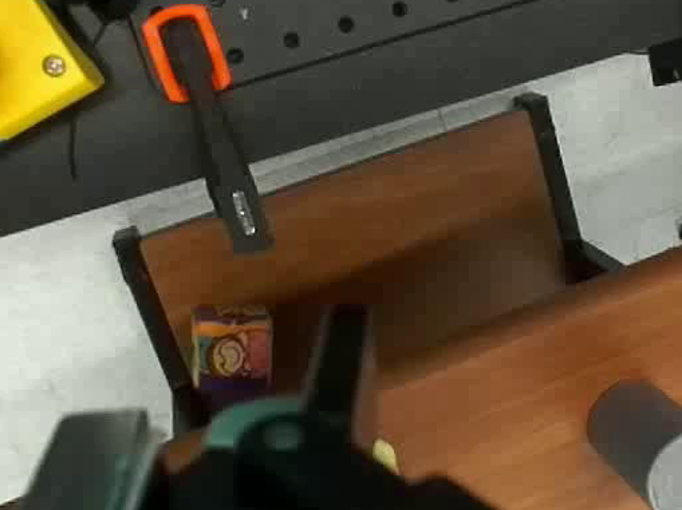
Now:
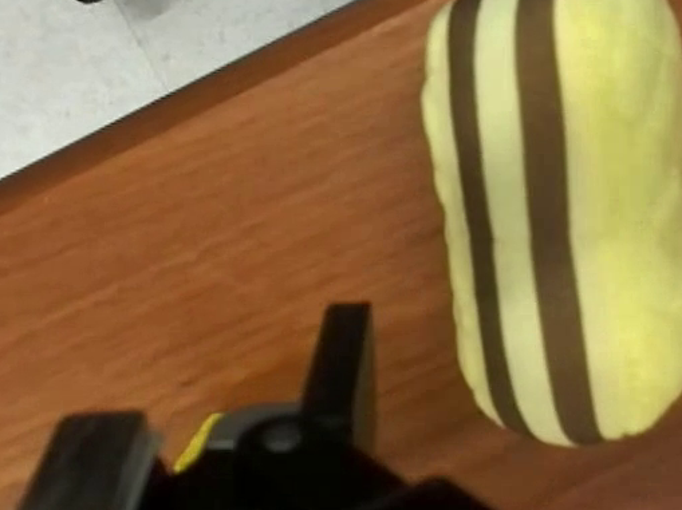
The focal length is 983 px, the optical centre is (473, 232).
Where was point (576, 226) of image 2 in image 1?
out of view
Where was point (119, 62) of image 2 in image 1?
out of view
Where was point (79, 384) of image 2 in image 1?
out of view
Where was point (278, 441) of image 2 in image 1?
on the gripper
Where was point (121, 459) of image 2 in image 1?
on the gripper
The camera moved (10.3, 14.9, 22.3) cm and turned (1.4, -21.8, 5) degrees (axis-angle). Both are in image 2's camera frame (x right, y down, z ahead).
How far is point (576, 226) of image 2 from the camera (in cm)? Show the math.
Same point in image 1: out of view, so can't triangulate
Depth by eye ≈ 16.9 cm
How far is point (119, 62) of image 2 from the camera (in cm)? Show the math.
Same point in image 1: out of view, so can't triangulate
Depth by eye ≈ 95.4 cm
